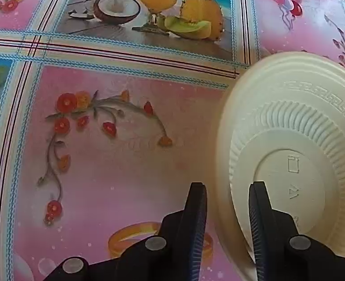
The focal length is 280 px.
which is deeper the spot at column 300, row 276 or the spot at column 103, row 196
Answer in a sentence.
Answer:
That's the spot at column 103, row 196.
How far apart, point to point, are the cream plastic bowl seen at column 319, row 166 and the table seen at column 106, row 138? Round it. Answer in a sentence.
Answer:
That's roughly 5 inches.
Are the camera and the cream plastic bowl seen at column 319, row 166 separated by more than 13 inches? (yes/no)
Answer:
No
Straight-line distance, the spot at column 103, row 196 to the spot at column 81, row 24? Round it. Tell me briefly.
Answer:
Just about 4 inches.
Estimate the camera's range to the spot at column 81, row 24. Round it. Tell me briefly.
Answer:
Looks like 7 inches.
